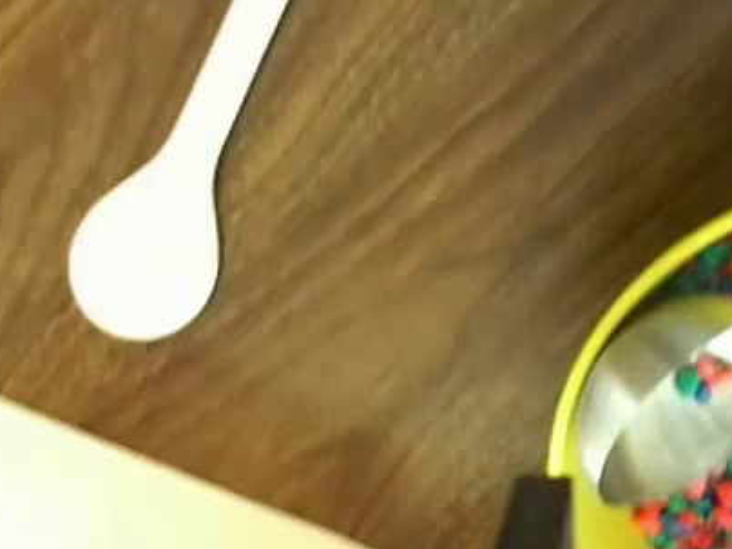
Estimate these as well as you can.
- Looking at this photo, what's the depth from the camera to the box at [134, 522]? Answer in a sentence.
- In this image, the depth of the box at [134, 522] is roughly 40.6cm.
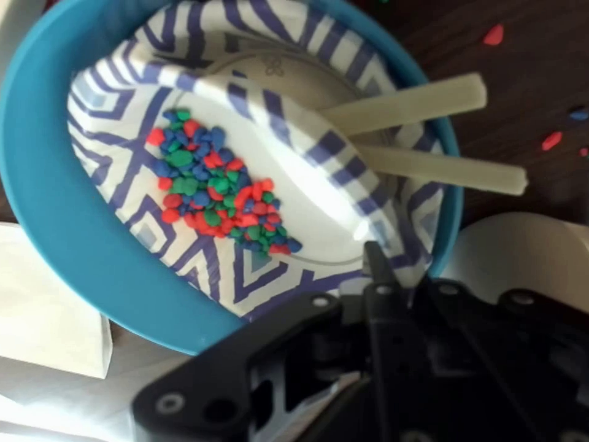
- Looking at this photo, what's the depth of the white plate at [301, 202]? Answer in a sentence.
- In this image, the depth of the white plate at [301, 202] is roughly 19.8cm.
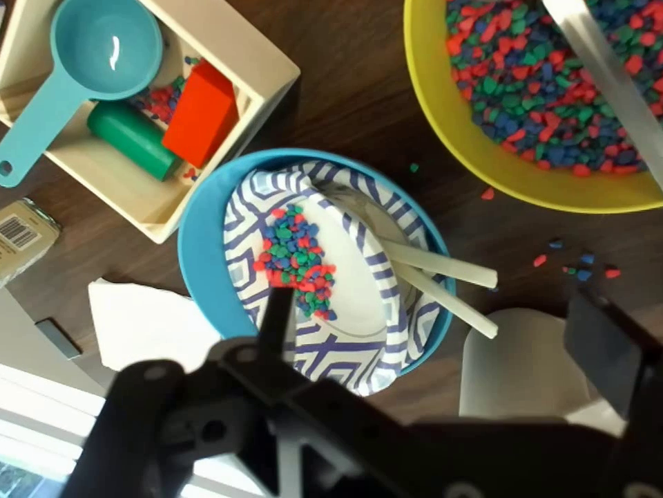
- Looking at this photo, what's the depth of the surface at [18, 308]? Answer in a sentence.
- In this image, the depth of the surface at [18, 308] is roughly 105.7cm.
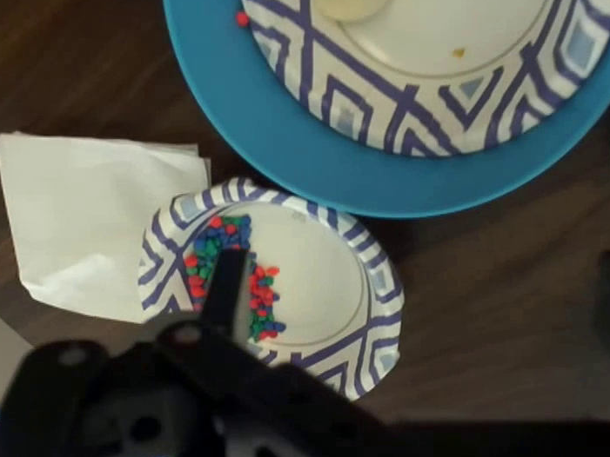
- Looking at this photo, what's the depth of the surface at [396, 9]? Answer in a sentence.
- In this image, the depth of the surface at [396, 9] is roughly 25.7cm.
